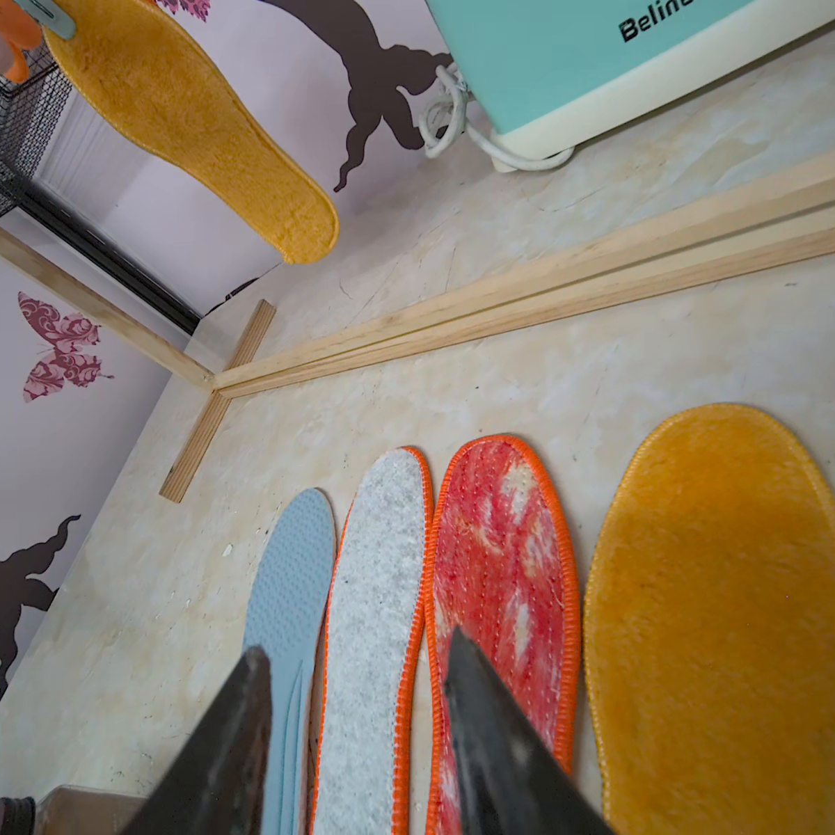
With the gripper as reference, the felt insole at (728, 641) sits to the right.
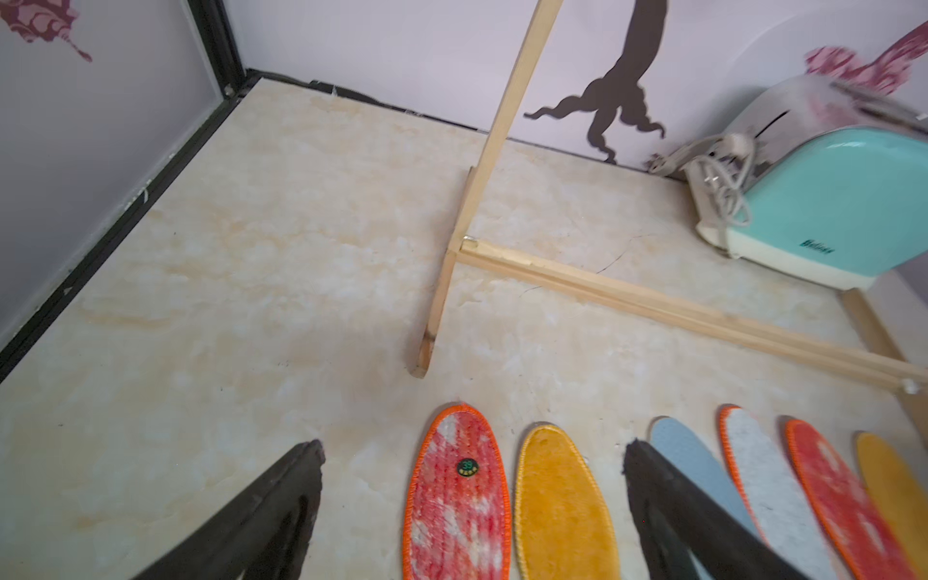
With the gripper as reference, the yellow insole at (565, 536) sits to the right.
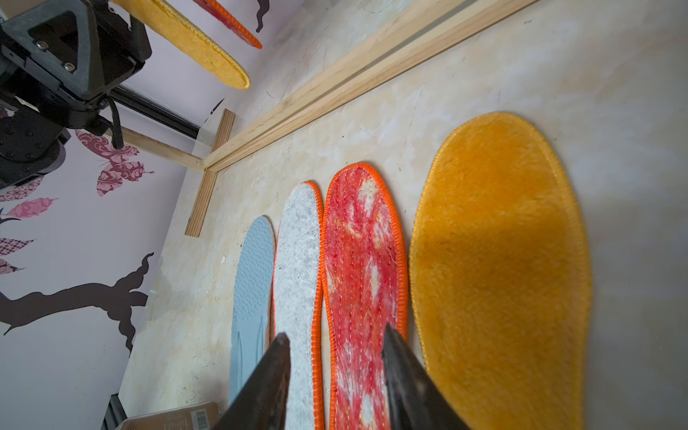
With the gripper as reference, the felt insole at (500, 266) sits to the right.
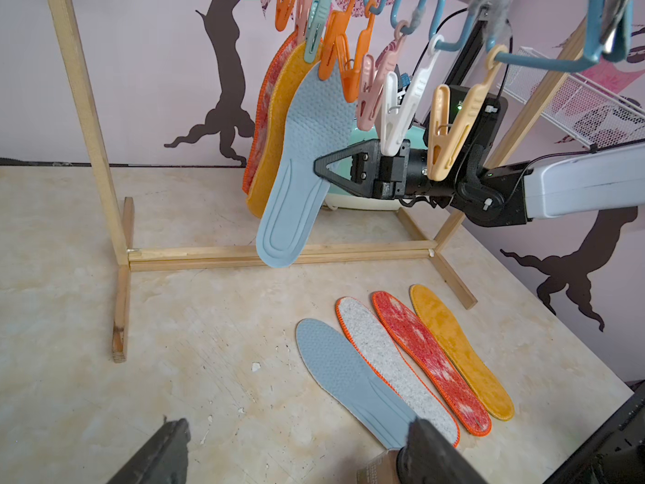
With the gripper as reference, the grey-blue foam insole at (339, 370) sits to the right.
